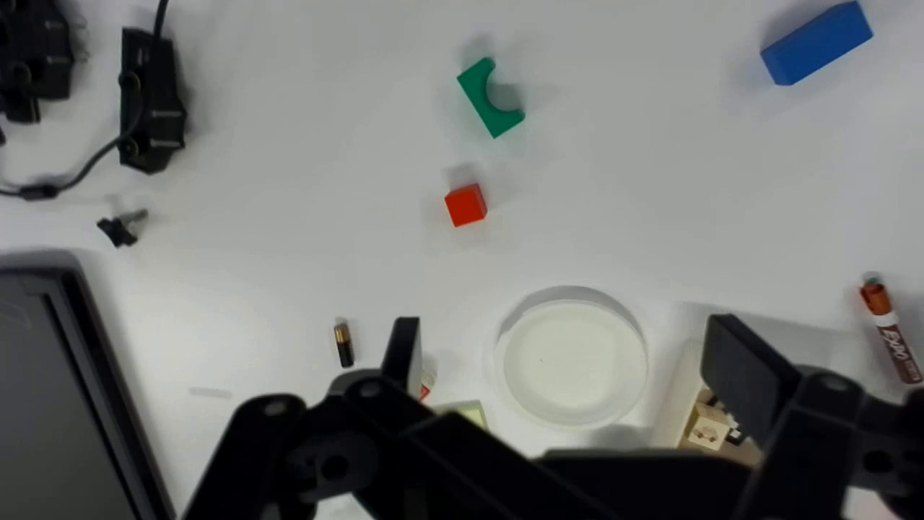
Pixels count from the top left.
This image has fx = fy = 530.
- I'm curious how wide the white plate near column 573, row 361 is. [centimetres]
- ~15.0 centimetres
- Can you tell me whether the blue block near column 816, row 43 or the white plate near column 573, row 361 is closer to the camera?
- the blue block
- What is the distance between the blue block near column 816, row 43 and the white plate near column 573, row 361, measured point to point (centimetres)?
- ~33.5 centimetres
